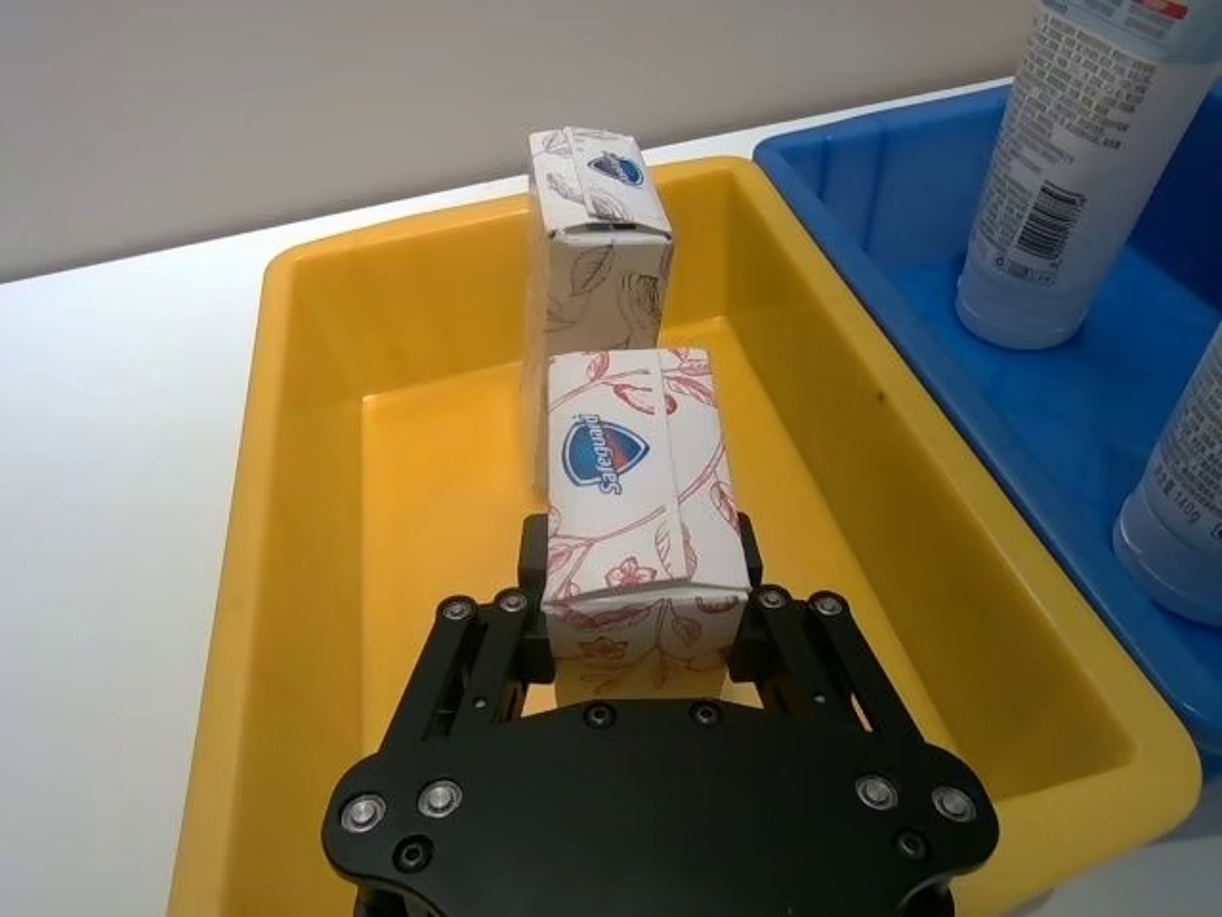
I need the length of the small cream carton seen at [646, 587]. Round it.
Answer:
3 in.
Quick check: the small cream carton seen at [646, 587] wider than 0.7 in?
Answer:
Yes.
